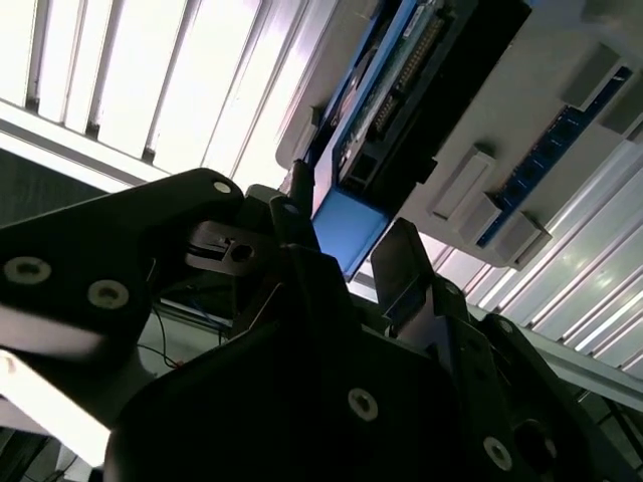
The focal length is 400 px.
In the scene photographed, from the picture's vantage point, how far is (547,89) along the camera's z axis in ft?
0.802

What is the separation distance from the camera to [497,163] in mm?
269

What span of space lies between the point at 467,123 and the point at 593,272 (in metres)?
0.185

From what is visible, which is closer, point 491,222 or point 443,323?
point 443,323

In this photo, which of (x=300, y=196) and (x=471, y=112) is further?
(x=471, y=112)

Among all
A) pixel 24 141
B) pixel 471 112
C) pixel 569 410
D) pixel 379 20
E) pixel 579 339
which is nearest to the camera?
pixel 569 410

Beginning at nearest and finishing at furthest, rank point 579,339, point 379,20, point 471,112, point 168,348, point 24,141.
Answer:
point 379,20
point 471,112
point 24,141
point 579,339
point 168,348

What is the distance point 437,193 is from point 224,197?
21.0 cm

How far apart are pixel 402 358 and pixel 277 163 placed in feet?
0.690

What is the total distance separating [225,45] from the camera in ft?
0.795

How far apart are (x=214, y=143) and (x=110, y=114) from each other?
70mm

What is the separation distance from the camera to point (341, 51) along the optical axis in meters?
0.238

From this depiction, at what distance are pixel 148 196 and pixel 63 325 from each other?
4.0 cm

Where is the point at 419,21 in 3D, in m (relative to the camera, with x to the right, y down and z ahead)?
(0.031, -0.067, 0.122)

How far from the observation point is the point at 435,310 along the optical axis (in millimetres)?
106

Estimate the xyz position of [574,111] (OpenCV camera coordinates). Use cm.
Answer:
(15.8, -7.9, 24.5)

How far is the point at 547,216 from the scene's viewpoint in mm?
294

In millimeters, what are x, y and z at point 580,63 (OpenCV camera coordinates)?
(156, -105, 237)

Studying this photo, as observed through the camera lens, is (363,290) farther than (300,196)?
Yes

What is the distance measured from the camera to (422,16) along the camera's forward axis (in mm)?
120

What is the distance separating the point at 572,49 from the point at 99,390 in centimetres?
28.5

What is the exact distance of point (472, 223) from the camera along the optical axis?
284 millimetres

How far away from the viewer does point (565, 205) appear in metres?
0.296
